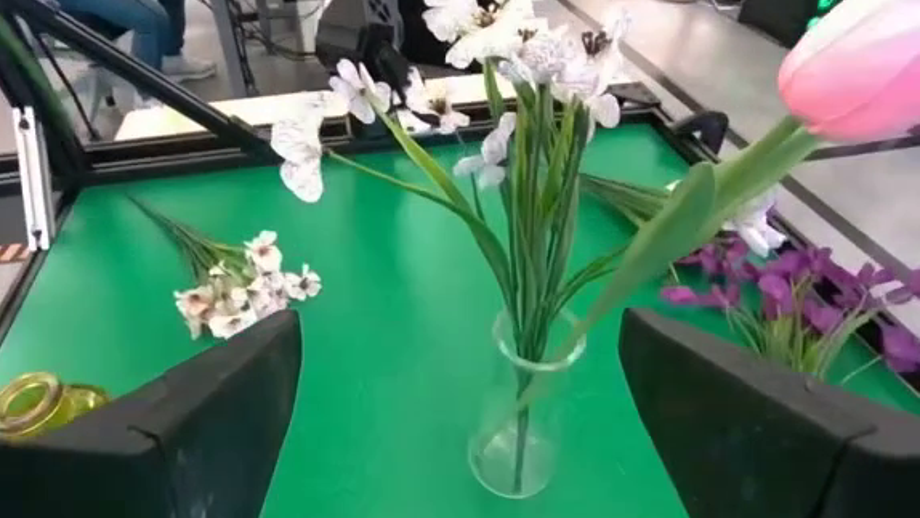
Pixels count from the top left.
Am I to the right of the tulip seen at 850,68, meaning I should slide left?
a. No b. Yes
a
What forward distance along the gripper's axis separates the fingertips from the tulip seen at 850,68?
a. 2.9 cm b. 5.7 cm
a
